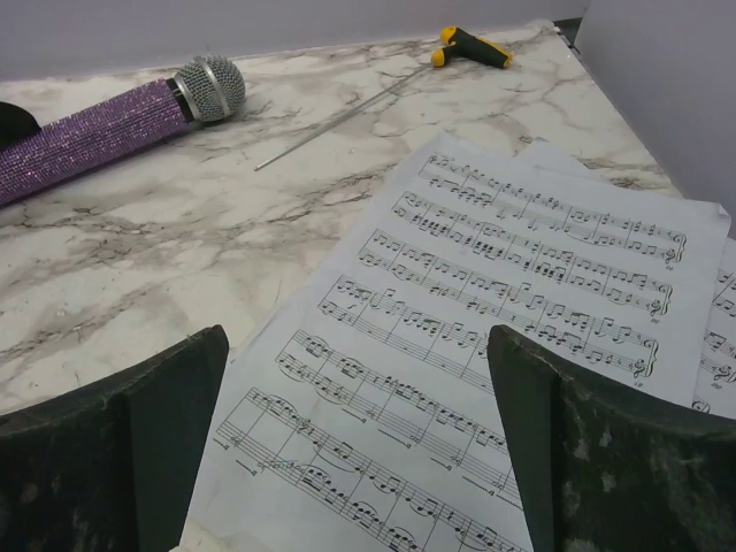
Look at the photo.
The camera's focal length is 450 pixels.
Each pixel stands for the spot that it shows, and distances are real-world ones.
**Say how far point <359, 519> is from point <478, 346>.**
10.6 centimetres

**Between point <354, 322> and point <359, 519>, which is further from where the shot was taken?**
point <354, 322>

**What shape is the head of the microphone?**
The microphone's head is rounded, like a ball.

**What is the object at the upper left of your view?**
It is a microphone with a glittery purple handle and a silver mesh head.

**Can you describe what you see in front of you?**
I see a marble-patterned surface with printed sheet music lying on it, and a microphone with a sparkly purple handle at the left. A tool with a long thin metal shaft and a yellow and black handle lies near the back. My two dark gripper fingers show at the bottom of the view.

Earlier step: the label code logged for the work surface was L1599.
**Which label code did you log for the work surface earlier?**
The label code I logged for the work surface was L1599.

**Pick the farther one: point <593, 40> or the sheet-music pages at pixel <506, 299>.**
point <593, 40>

